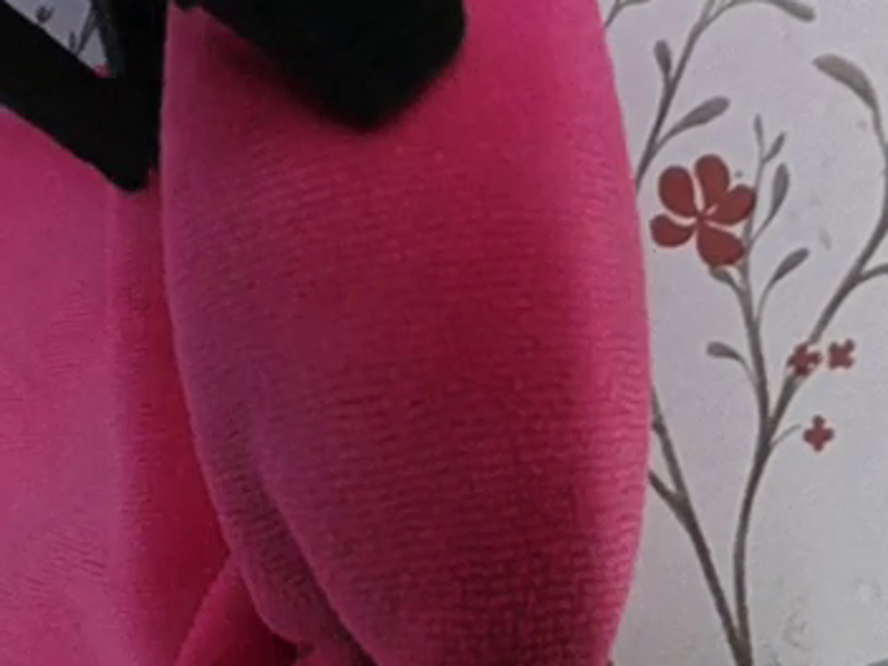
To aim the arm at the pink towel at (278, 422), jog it 1.9 cm to the left and 4.1 cm up.
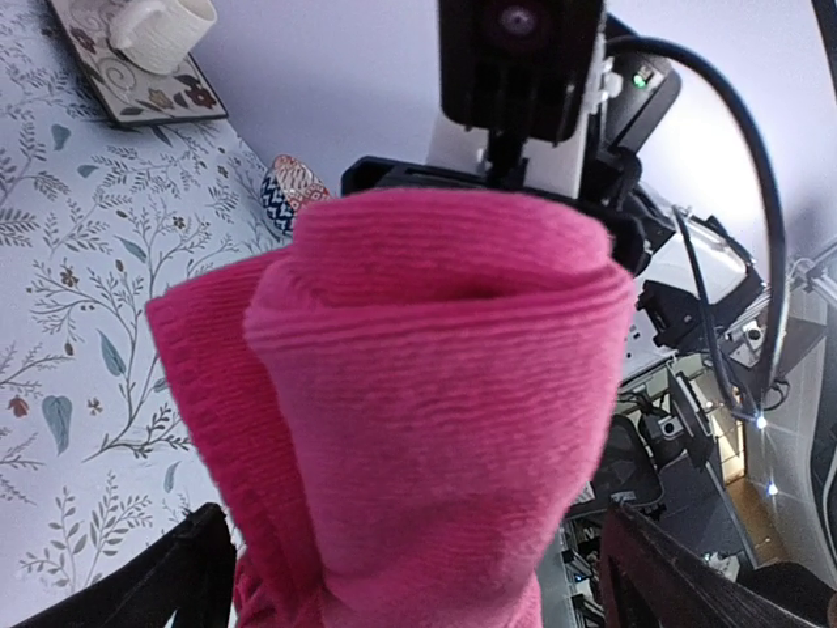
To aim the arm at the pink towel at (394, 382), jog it 0.2 cm to the left and 5.9 cm up.
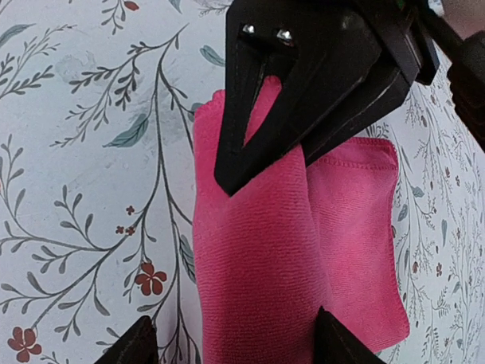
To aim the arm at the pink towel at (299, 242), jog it 2.1 cm to the right and 3.5 cm up.
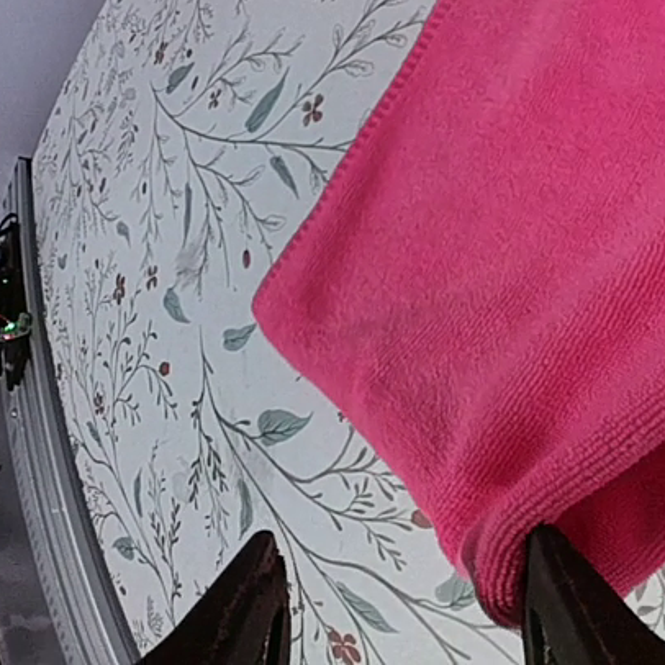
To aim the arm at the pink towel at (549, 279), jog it 3.8 cm to the right and 2.6 cm up.
